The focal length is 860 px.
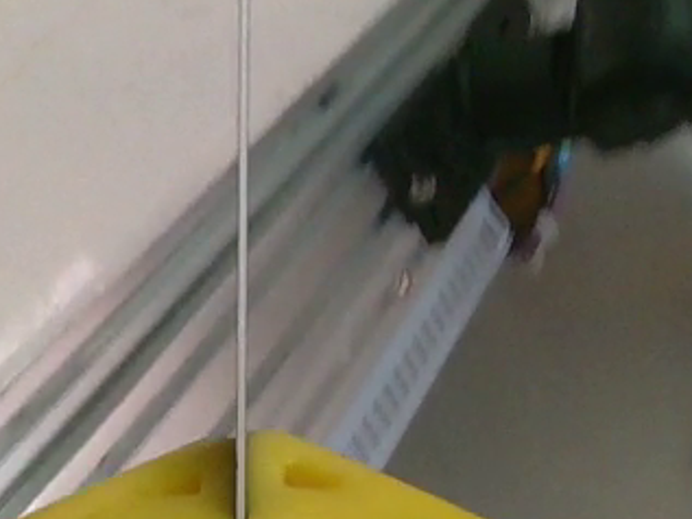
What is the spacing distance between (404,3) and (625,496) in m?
0.36

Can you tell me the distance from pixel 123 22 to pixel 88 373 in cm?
13.5

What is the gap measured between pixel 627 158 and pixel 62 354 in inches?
19.55

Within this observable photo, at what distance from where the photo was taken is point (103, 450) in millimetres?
306

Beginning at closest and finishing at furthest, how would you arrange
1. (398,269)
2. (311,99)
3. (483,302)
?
(311,99) < (398,269) < (483,302)

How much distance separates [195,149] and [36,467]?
138mm

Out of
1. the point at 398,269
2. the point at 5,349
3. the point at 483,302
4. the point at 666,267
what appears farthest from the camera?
the point at 666,267

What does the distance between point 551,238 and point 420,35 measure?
0.17 metres

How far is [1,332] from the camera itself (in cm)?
27.7

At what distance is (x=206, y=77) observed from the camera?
354 mm

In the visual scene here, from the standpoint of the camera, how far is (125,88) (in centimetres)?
32.1

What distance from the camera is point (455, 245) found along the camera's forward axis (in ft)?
1.59

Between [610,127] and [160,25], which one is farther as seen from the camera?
[610,127]

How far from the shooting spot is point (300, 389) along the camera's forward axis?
38.5 centimetres

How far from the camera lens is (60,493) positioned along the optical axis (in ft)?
0.96

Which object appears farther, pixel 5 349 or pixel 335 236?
pixel 335 236

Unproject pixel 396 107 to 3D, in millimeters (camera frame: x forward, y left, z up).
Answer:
(453, -26, 80)

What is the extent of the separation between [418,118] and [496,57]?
0.05 metres

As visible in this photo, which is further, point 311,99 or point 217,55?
point 311,99

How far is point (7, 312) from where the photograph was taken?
28.0 cm

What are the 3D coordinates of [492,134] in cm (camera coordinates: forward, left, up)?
(47.0, -7.7, 6.8)

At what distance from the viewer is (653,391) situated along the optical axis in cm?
66.2

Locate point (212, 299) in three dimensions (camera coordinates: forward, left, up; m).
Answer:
(0.349, 0.054, -0.016)
